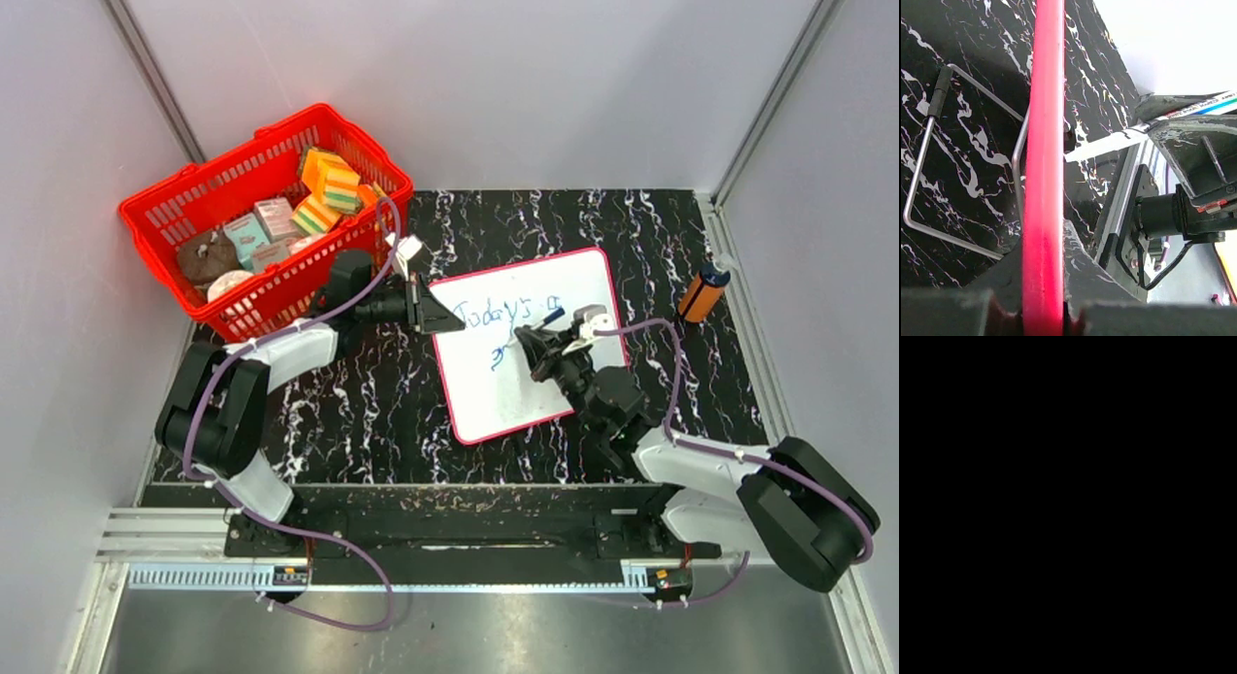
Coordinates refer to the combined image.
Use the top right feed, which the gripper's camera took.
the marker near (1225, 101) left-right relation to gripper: right
